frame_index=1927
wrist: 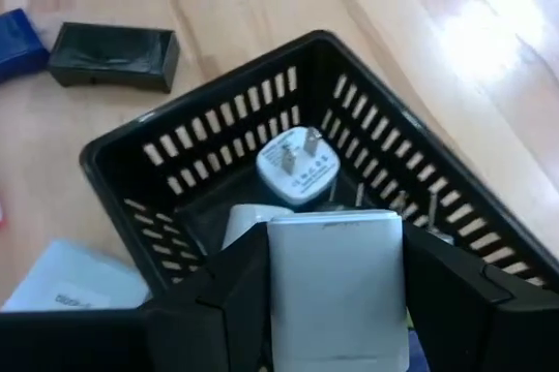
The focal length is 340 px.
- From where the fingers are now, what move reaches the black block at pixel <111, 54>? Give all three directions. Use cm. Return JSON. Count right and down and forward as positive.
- {"right_cm": -11.9, "down_cm": -5.9, "forward_cm": 9.9}
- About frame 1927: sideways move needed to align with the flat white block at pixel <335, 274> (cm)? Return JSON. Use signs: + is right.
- {"right_cm": -0.4}
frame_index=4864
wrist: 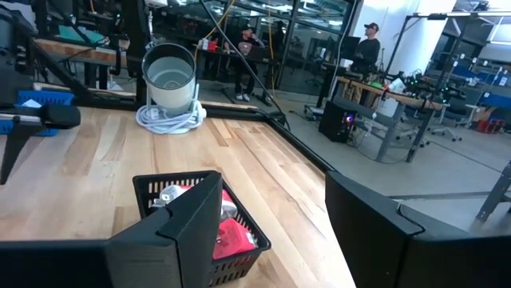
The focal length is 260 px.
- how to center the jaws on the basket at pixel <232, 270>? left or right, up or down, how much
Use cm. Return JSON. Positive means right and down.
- {"right_cm": -3.3, "down_cm": 15.2}
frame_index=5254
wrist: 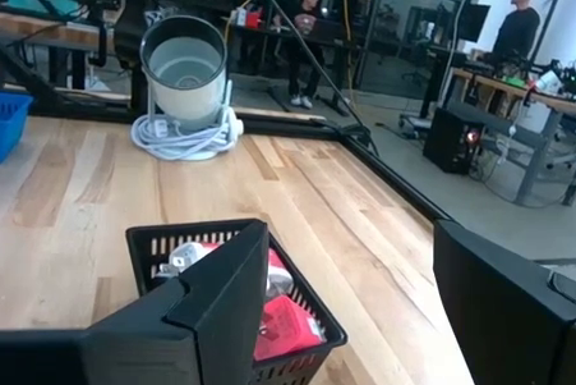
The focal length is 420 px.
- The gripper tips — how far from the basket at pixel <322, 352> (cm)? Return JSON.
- {"result_cm": 17.6}
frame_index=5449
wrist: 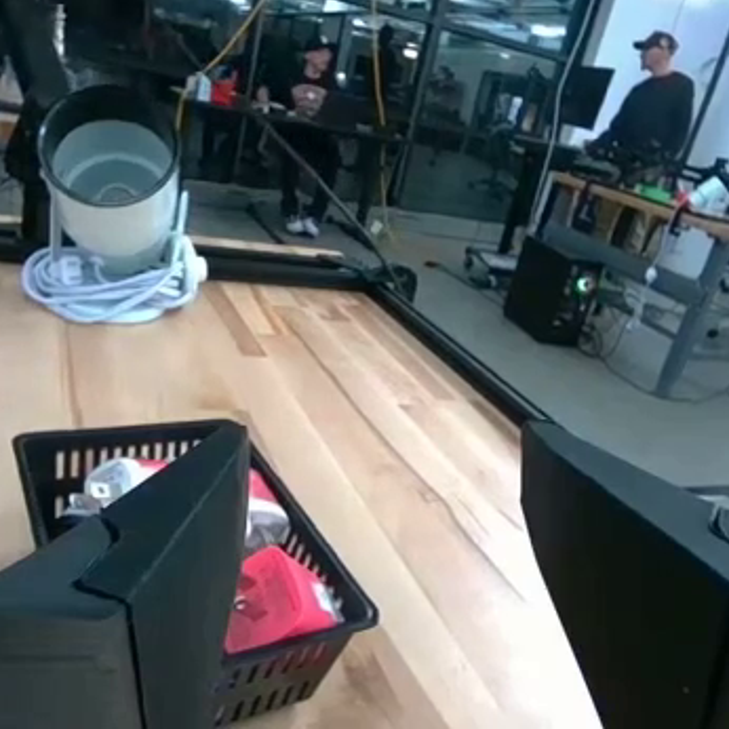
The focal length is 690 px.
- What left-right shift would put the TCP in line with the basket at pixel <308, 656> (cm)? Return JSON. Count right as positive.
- {"right_cm": -2.1}
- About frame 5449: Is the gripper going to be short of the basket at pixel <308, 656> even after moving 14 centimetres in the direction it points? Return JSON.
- {"result": false}
